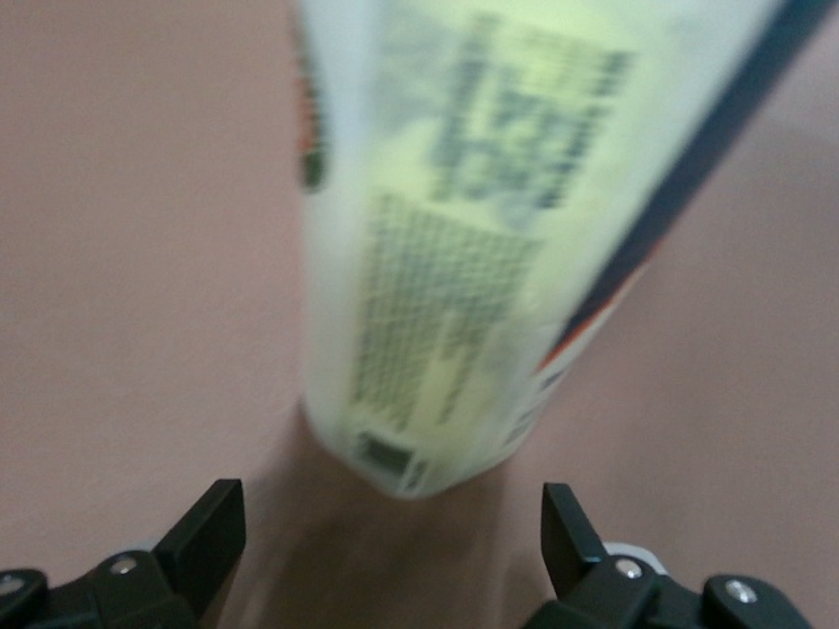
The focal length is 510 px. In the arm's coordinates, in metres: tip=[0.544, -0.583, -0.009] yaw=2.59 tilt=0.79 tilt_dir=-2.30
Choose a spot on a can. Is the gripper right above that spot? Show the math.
Can: at (446, 290)
Where the gripper would land: (391, 512)
Error right in the picture ≈ -0.001 m
Error up in the picture ≈ 0.004 m
Picture right, in the arm's axes = (cos(yaw), sin(yaw)) = (cos(2.59), sin(2.59)) = (-0.852, 0.524)
Picture up, in the arm's axes = (-sin(yaw), cos(yaw)) = (-0.524, -0.852)
Move = error right × picture right + error up × picture up = -0.001 × (-0.852, 0.524) + 0.004 × (-0.524, -0.852) = (-0.001, -0.004) m
Target = tip + move = (0.544, -0.583) + (-0.001, -0.004) = (0.543, -0.587) m
Distance to move = √((-0.001)² + (-0.004)²) = 0.004 m
Lined up (within 0.02 m)? 0.004 < 0.02, so yes
